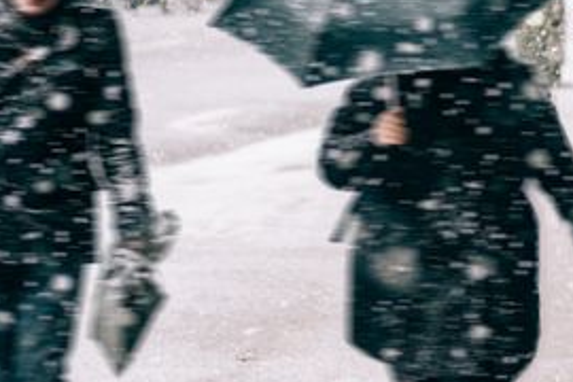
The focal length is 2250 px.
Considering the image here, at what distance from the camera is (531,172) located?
17.7 ft

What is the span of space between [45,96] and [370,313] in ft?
3.19

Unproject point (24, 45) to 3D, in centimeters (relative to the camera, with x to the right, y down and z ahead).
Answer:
(-66, -36, 561)

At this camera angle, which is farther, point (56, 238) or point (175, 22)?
point (175, 22)

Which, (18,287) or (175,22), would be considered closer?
(18,287)

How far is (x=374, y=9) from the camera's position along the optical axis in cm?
529

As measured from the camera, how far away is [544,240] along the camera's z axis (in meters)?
12.5

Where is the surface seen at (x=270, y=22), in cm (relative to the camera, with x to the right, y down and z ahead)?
(-4, -41, 552)

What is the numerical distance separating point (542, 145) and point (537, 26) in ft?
59.2

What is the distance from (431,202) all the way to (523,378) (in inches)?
133

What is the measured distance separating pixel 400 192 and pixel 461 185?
0.15m

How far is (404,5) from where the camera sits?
17.3 ft

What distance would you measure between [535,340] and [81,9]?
1.40 meters

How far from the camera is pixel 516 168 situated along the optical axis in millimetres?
5378

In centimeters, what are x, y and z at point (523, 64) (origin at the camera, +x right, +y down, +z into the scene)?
(56, -30, 538)

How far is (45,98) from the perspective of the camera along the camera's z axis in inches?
221

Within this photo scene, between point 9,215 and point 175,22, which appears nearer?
point 9,215

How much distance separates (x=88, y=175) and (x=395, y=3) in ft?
3.13

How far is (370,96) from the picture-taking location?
5352 mm

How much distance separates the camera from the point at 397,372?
5457 mm

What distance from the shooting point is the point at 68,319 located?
5.65 m
